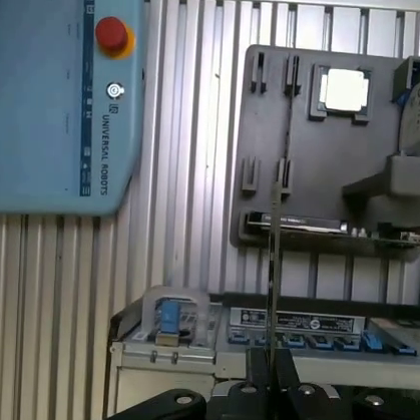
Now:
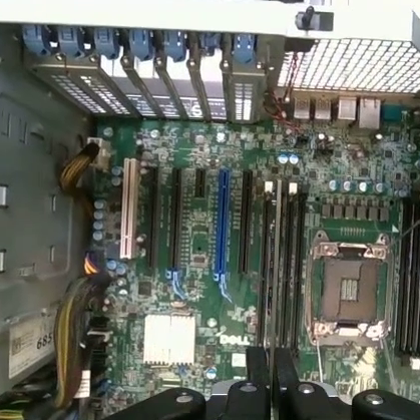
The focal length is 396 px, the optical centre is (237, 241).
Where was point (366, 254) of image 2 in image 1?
out of view
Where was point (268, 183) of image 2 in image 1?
hidden
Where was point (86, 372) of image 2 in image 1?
out of view
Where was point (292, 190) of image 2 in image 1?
hidden
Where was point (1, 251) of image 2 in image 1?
out of view
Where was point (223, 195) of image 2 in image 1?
hidden
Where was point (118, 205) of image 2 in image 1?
hidden
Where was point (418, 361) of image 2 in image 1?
out of view
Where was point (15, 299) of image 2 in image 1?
out of view
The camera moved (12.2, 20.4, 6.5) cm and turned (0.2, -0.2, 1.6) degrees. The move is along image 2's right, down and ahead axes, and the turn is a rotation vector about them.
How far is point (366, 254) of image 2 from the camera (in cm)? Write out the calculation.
In image 1: out of view, so can't triangulate
Depth by eye ~ 35.1 cm
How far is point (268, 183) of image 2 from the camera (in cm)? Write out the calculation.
In image 1: hidden, so can't triangulate
Depth by eye ~ 33.2 cm
